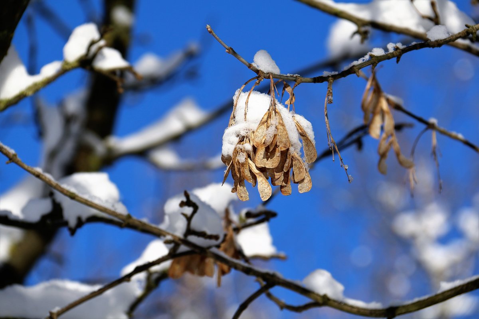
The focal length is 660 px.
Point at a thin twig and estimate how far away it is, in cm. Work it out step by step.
Position in the image: (328, 129)
Edge pixels: (328, 81), (349, 182)
Size in the image = sqrt((349 - 328)^2 + (182 - 81)^2) = 103 px
True size ≈ 8.0 cm
Distance = focal length * true size / size in the image = 660 * 8.0 / 103 = 51.3 cm
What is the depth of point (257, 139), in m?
0.510
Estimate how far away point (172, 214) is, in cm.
75.4
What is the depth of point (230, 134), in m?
0.516
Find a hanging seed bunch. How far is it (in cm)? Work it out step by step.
Position in the image: (266, 145)
Edge pixels: (243, 85), (282, 193)
Size in the image = sqrt((282 - 243)^2 + (193 - 85)^2) = 115 px
True size ≈ 9.0 cm
Distance = focal length * true size / size in the image = 660 * 9.0 / 115 = 51.7 cm
